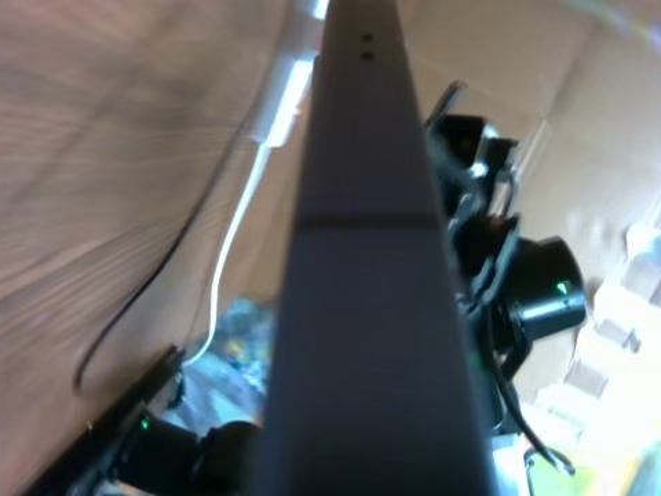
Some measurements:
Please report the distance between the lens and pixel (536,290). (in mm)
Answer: The depth is 329 mm.
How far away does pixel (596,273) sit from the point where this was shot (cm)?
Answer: Depth: 94.8 cm.
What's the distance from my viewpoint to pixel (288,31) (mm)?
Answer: I'd estimate 491 mm.
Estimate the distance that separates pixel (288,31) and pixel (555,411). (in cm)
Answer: They're about 101.3 cm apart.
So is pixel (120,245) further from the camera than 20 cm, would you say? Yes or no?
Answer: Yes
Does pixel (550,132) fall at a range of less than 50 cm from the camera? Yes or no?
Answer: No
